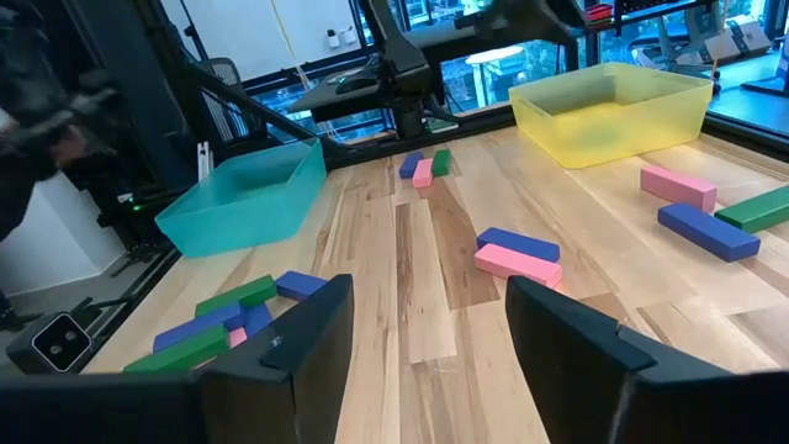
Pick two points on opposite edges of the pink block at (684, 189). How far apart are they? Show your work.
Actual size ≈ 7.1 cm
Opposite edges: (641, 177), (715, 199)
Apparent size = √((715 - 641)² + (199 - 177)²) = 77 px
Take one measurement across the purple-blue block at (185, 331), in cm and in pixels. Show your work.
Actual size ≈ 7.7 cm
Opposite edges: (154, 342), (243, 313)
Apparent size = √((243 - 154)² + (342 - 313)²) = 94 px
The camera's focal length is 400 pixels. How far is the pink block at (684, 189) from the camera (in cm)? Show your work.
Depth = focal length · actual size / apparent size = 400 · 7.1 / 77 = 36.9 cm
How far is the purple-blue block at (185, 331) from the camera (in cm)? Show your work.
Depth = focal length · actual size / apparent size = 400 · 7.7 / 94 = 32.8 cm
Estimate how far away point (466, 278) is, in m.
0.37
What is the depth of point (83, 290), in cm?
291.3
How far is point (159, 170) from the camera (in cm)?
263.1
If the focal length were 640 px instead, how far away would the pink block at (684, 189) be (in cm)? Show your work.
Depth = focal length · actual size / apparent size = 640 · 7.1 / 77 = 59.0 cm
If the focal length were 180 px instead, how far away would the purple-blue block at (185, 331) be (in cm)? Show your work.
Depth = focal length · actual size / apparent size = 180 · 7.7 / 94 = 14.7 cm
